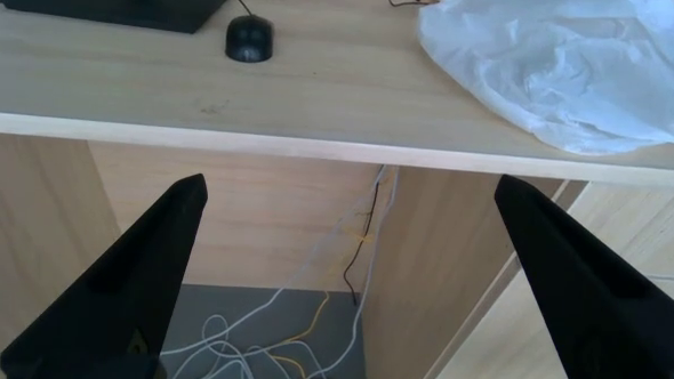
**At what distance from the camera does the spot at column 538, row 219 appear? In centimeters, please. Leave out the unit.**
10.8

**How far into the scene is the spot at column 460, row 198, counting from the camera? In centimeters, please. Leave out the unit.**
57.8

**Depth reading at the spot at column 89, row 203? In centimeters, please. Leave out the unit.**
84.2

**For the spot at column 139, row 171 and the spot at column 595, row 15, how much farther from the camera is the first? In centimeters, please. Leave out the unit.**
58.5

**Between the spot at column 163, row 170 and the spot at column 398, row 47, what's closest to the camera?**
spot at column 398, row 47

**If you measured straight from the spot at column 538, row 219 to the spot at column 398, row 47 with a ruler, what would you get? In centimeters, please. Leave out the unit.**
41.4

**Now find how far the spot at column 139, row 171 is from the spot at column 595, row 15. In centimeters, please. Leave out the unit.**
89.3

